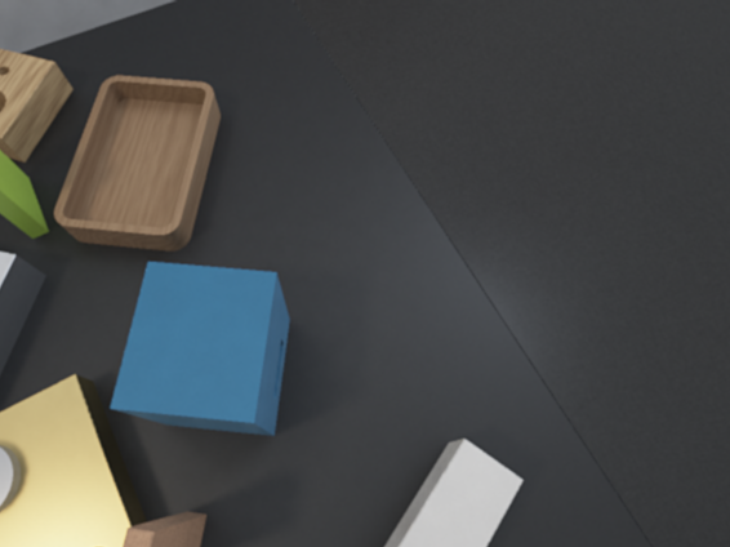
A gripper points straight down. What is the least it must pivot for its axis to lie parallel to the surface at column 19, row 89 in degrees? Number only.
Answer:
90
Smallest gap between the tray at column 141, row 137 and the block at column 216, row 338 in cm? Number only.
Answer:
5.1
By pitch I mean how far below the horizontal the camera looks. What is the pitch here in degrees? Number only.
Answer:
65
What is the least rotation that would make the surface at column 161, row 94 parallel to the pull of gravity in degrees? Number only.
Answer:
2
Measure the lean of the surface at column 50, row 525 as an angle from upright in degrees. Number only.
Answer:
90
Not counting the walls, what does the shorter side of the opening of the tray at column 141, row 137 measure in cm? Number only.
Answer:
8.0
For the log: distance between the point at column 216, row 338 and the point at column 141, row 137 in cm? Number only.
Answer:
22.6
